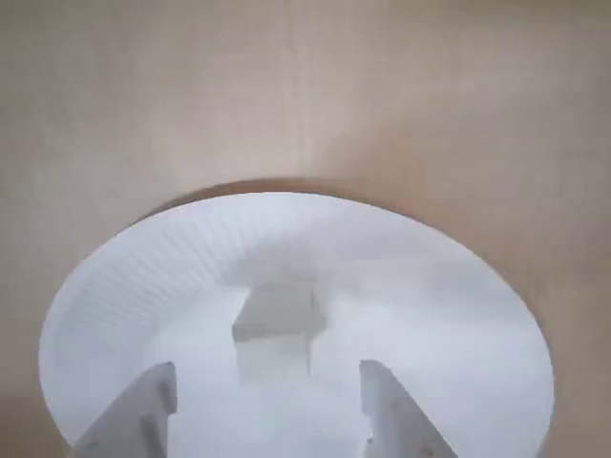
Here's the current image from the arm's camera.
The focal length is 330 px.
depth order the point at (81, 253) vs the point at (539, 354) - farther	the point at (81, 253)
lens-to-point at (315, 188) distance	119mm
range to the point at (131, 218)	130mm
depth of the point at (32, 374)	173mm
